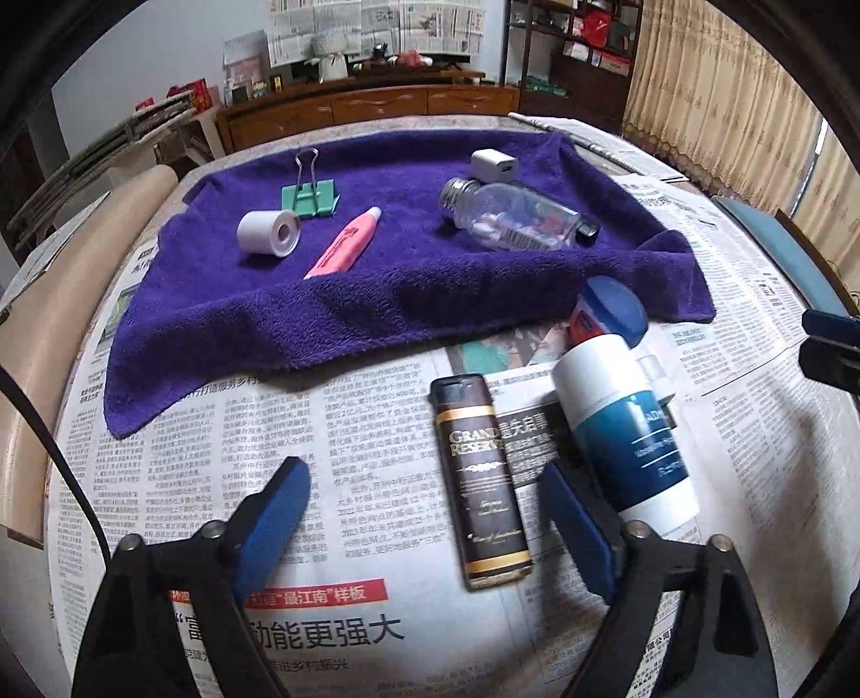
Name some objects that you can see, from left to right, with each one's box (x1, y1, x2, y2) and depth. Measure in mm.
- purple towel: [104, 130, 715, 438], 115 mm
- wooden cabinet: [230, 97, 335, 150], 1329 mm
- white tape roll: [237, 209, 300, 257], 169 mm
- green binder clip: [282, 148, 340, 219], 203 mm
- pink tube: [305, 207, 382, 279], 170 mm
- wooden cabinet: [332, 87, 427, 124], 1411 mm
- wooden cabinet: [427, 85, 518, 115], 1480 mm
- dark brown bottle: [430, 374, 533, 588], 95 mm
- clear bottle: [439, 178, 599, 251], 166 mm
- white power adapter: [470, 149, 518, 184], 219 mm
- newspaper: [508, 112, 687, 182], 366 mm
- white and blue bottle: [553, 335, 699, 535], 96 mm
- blue plastic container: [569, 276, 648, 348], 120 mm

